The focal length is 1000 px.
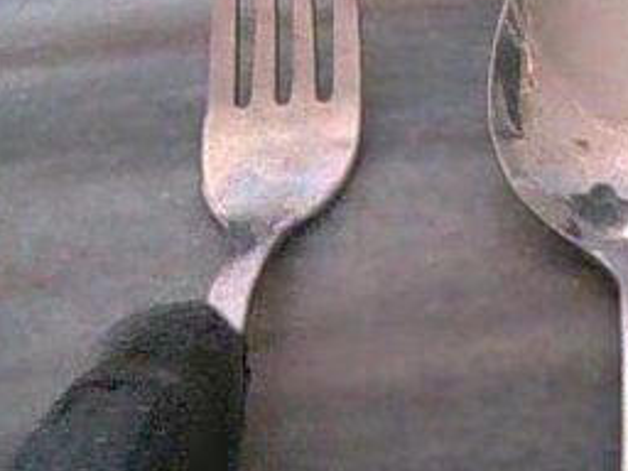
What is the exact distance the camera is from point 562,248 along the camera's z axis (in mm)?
115

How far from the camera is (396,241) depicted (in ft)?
0.401

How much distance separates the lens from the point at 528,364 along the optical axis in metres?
0.105

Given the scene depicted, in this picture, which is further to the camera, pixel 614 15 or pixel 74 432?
pixel 614 15

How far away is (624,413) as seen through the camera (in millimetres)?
98

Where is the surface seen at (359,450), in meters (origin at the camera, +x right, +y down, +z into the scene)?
(0.005, 0.022, 0.102)

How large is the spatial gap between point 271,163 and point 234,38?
0.033 m

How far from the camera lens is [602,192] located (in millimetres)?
118

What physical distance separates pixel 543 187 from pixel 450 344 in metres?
0.025

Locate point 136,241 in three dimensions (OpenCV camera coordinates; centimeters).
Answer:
(-2.3, 0.1, 13.1)

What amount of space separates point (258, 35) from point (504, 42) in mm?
43

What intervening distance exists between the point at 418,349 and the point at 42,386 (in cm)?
4.3

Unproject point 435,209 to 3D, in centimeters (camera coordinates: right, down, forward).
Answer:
(1.5, -0.3, 12.4)

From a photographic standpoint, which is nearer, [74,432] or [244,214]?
[74,432]

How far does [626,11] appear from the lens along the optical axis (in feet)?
0.416

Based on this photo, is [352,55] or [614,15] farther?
[352,55]

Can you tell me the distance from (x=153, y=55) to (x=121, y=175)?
1.12 inches

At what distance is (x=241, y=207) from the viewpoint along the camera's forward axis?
0.130m

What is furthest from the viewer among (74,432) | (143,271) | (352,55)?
(352,55)

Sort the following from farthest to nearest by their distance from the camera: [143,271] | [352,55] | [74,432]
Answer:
[352,55] > [143,271] > [74,432]

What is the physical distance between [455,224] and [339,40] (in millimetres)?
44

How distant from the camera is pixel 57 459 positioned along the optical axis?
75 millimetres

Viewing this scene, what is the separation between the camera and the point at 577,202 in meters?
0.118
